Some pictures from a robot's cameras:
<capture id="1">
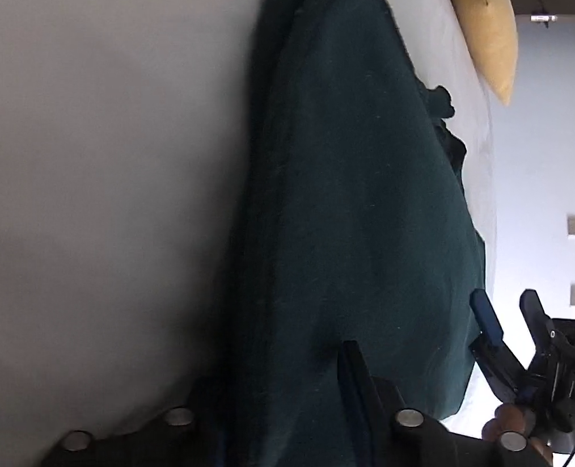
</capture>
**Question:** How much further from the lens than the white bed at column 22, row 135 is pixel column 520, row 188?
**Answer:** 1501 mm

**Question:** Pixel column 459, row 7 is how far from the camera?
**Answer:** 552 mm

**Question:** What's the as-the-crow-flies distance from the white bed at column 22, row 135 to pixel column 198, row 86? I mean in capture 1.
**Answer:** 56 mm

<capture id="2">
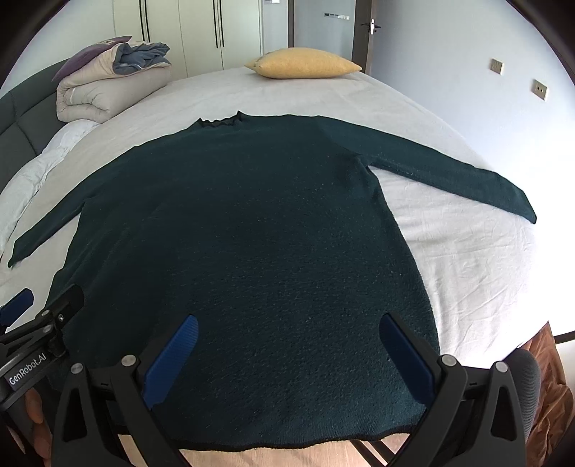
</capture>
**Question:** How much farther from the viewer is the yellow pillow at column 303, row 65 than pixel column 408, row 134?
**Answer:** 250 mm

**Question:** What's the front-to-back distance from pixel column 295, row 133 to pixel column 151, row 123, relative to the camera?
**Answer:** 157 mm

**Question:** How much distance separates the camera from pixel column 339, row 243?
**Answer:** 201 mm

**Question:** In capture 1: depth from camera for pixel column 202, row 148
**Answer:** 103 mm

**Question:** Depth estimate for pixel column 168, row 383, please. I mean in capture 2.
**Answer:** 66 mm

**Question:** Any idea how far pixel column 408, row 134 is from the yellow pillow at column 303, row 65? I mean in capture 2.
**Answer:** 545 mm

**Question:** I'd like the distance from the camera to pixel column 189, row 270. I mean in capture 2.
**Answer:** 183 mm

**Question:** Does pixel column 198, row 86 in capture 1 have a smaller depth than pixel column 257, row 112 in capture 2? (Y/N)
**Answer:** Y

